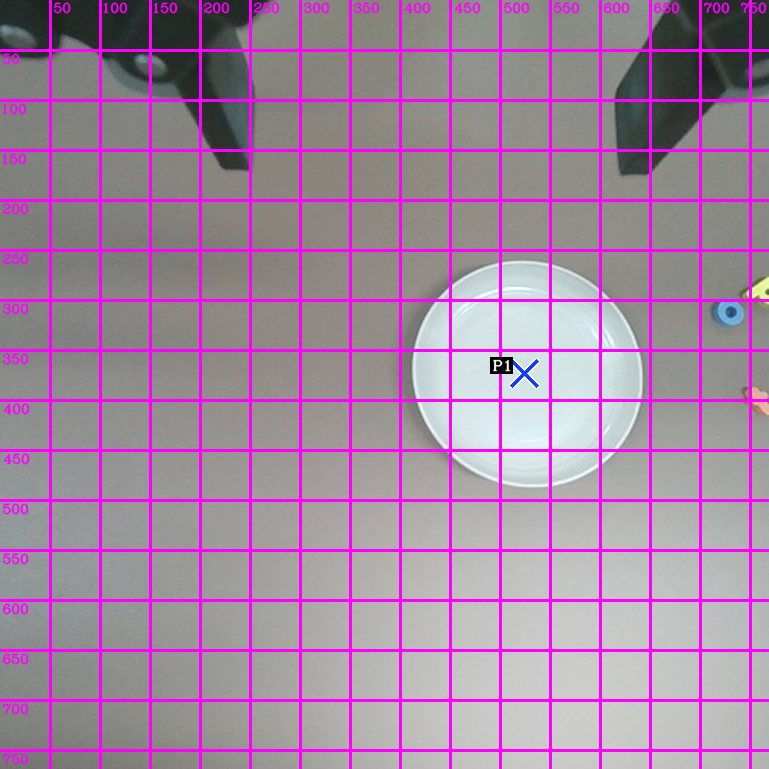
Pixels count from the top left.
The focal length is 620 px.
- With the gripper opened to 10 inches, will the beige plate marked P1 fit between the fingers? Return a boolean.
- True
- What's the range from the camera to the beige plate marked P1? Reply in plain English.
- About 21.7 inches from the camera.
